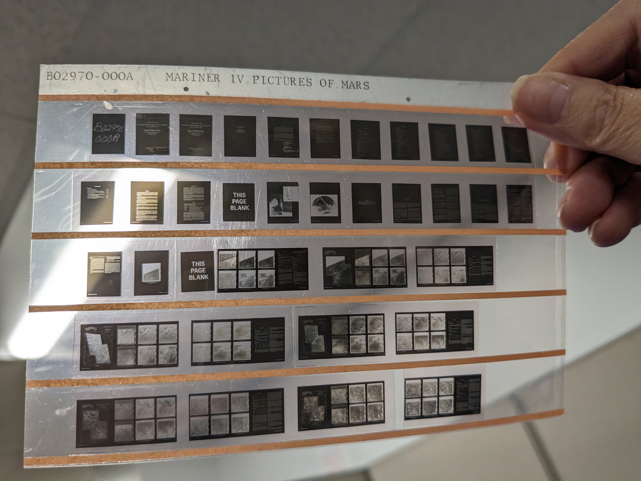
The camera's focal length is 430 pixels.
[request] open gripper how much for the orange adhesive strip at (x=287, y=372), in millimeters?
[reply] I'd estimate 2 mm.
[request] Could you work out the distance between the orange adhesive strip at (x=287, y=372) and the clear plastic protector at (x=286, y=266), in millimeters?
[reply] That's roughly 29 mm.
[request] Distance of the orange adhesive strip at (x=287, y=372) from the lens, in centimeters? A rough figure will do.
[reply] Maybe 12 cm.
